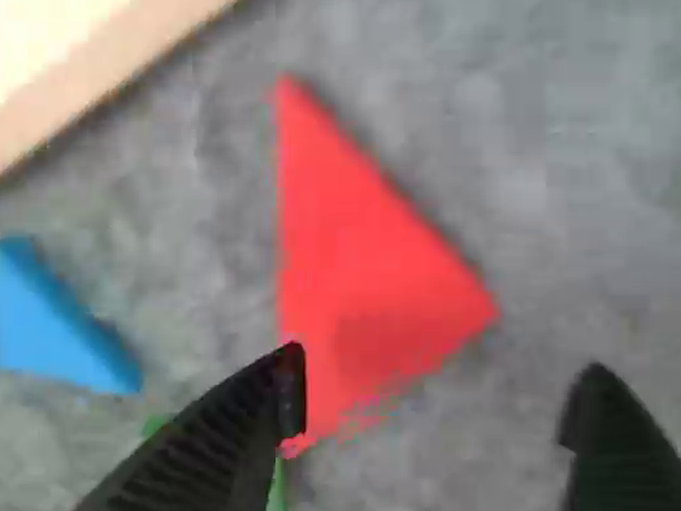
What's the depth to the light blue triangle at (47, 329)? Use meters.
=> 0.139 m
How much distance separates the camera from the spot at pixel (591, 38)? Use meters.
=> 0.118 m
The red triangle at (364, 285): less than 0.25 m from camera?
=> Yes
What's the depth of the spot at pixel (403, 258) in this frame? Use meters.
=> 0.133 m
At what distance from the camera does the spot at pixel (177, 298) appear? Use meters.
=> 0.144 m
Depth estimate for the spot at pixel (208, 455), please. Use meters.
=> 0.092 m
i need the depth for the spot at pixel (231, 120)
Use meters.
=> 0.126 m
Give me the range from the camera to the spot at pixel (82, 354). Use meters.
=> 0.142 m
